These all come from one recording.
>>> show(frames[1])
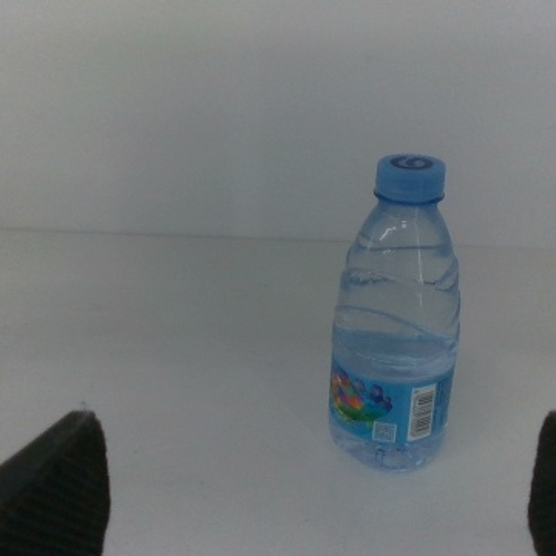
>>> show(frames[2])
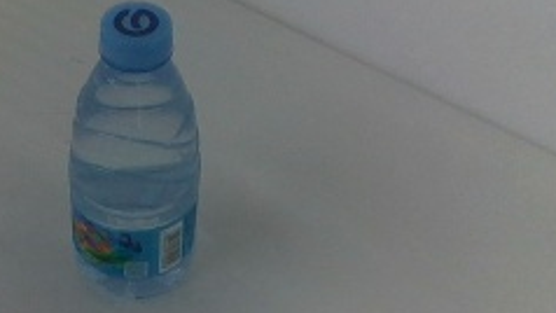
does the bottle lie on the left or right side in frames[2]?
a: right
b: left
b: left

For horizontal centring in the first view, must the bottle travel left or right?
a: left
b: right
a: left

